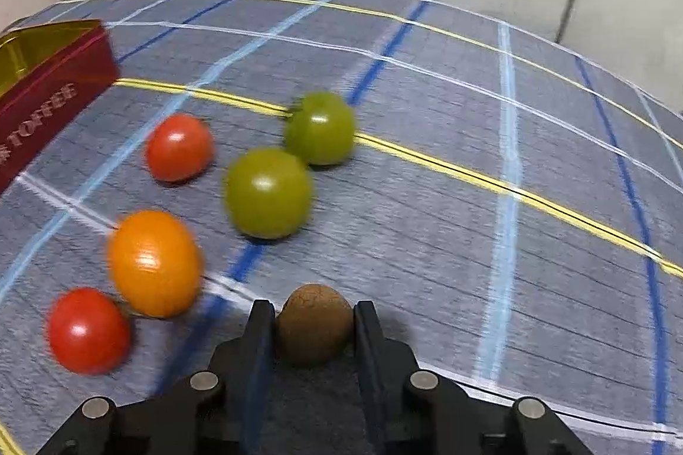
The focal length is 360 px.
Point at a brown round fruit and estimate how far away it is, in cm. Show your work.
Location: (316, 319)
Opposite edges: (314, 284), (314, 365)
Span in the image = 365 - 284 = 81 px
Real span: about 2.6 cm
Depth = focal length * real span / span in the image = 360 * 2.6 / 81 = 11.6 cm
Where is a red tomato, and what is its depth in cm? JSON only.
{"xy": [86, 333], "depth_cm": 9.6}
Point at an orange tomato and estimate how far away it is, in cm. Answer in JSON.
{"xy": [155, 261], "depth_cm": 11.0}
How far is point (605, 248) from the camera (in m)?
0.151
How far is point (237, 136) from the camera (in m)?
0.195
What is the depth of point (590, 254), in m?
0.149
